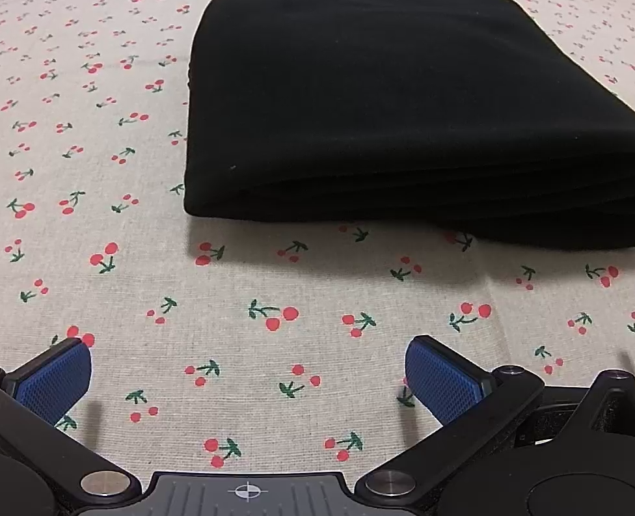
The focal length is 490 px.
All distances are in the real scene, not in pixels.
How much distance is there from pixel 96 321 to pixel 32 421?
99 millimetres

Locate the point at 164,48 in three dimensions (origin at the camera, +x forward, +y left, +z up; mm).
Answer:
(307, 105, 147)

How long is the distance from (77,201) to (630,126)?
0.24m

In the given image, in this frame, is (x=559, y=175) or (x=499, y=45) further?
(x=499, y=45)

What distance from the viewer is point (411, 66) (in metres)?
0.20

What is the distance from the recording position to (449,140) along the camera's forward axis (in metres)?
0.16

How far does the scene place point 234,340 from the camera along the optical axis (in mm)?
163

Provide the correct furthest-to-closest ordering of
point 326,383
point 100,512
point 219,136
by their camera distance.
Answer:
point 219,136
point 326,383
point 100,512

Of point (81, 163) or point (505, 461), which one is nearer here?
point (505, 461)

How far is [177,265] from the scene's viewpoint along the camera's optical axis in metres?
0.18

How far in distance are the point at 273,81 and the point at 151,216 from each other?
0.253 ft

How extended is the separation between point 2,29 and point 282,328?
0.41 metres

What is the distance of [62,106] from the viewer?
0.26 meters

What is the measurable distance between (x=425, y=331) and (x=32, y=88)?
0.944ft

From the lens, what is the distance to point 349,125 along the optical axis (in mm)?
169

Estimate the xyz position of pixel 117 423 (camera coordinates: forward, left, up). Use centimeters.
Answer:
(14.1, 6.2, -5.4)

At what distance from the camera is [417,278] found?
0.18m

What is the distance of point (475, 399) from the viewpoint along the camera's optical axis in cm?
10.0

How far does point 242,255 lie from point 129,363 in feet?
0.20

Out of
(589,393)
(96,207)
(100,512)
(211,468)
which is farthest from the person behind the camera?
(96,207)

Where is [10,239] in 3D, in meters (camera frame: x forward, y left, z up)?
(0.186, 0.137, 0.007)

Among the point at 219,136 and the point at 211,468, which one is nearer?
the point at 211,468

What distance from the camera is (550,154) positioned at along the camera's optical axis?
159mm
